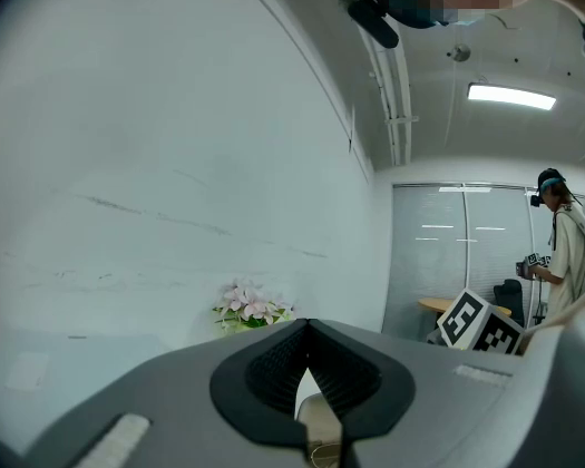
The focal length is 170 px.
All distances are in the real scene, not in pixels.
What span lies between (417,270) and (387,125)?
1966 millimetres

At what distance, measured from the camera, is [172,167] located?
32.3 cm

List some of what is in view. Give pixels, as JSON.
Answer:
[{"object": "case", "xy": [318, 420]}]

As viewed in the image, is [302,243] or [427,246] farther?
[427,246]

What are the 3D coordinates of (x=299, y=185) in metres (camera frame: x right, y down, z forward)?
(0.028, -0.215, 0.730)

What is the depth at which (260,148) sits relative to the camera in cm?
53.4

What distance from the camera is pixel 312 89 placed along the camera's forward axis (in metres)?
0.802

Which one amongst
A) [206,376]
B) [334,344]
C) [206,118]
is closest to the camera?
[206,376]

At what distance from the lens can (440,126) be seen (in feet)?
6.327

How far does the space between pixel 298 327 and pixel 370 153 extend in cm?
274.3

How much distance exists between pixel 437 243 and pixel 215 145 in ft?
8.929

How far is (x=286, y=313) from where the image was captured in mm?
432

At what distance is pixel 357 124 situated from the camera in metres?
1.614

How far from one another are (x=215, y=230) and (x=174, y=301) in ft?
0.659

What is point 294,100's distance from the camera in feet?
2.214

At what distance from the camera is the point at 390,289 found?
2.169 meters

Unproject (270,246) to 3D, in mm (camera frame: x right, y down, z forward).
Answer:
(-79, 45, 590)

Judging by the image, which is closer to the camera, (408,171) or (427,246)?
(427,246)
